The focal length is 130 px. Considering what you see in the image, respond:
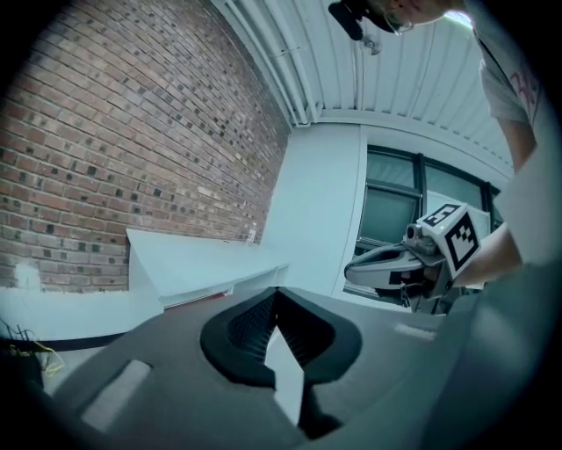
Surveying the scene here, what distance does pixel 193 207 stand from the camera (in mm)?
834

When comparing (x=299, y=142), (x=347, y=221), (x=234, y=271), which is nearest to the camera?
(x=234, y=271)

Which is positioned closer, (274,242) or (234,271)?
(234,271)

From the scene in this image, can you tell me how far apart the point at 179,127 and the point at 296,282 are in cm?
176.9

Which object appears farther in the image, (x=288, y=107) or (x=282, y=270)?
(x=288, y=107)

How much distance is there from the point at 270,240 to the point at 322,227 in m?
0.682

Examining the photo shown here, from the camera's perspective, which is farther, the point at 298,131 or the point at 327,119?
the point at 298,131

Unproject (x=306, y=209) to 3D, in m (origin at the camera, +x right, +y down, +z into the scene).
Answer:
(0.363, -0.159, 1.586)

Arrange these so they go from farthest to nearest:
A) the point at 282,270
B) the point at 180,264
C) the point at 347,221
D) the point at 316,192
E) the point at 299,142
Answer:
the point at 299,142
the point at 316,192
the point at 347,221
the point at 282,270
the point at 180,264

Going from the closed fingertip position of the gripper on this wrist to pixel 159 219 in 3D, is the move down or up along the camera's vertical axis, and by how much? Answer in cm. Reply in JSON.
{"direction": "up", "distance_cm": 7.3}

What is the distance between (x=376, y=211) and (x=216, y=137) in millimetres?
2005

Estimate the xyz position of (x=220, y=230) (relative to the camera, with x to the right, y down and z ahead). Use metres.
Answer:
(-0.492, 0.071, 1.107)

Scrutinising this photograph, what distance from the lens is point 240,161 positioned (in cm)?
112.1

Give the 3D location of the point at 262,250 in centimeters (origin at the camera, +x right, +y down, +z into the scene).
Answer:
(-14.6, 26.7, 126.5)

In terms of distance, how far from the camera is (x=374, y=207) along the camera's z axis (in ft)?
5.170

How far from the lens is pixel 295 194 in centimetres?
167.2

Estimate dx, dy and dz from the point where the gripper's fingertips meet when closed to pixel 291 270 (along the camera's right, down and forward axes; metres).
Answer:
(0.170, 0.520, 1.424)

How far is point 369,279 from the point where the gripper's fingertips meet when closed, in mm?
119

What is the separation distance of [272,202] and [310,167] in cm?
69.3

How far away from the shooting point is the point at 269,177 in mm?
1615

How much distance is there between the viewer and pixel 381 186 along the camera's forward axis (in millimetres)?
1500

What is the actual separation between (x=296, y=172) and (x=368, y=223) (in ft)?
3.939

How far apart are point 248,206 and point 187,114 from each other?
3.217 ft

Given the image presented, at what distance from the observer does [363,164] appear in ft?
4.569

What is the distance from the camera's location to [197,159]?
0.763 m

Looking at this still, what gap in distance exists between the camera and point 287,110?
1505mm

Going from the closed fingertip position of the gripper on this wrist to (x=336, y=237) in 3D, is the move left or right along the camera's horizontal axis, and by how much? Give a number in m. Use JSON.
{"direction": "right", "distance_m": 0.661}
